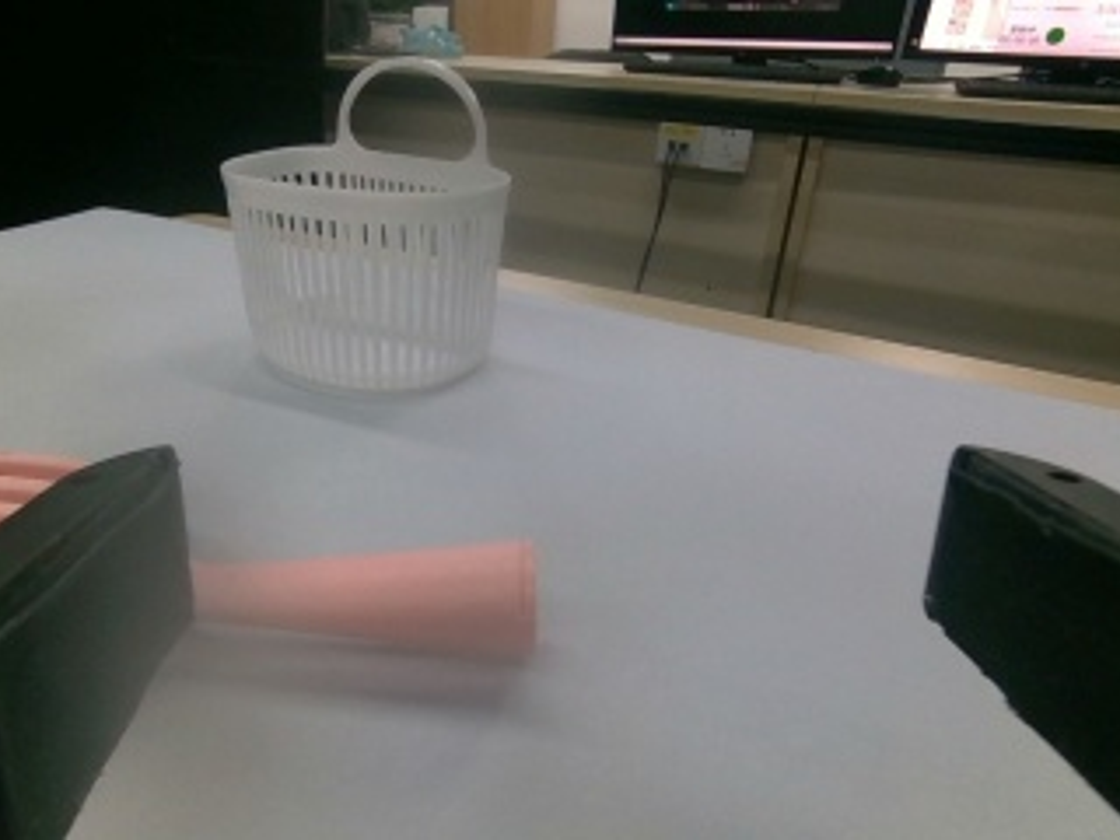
Camera depth of the white slatted plastic basket located at x=369, y=229 relative to the pink handle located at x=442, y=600: farther.
Along the image's vertical axis, the pink handle is displaced from the white slatted plastic basket located at x=369, y=229 in this direction: down.
to get centred horizontally in the frame, the white slatted plastic basket located at x=369, y=229 needs to go right.
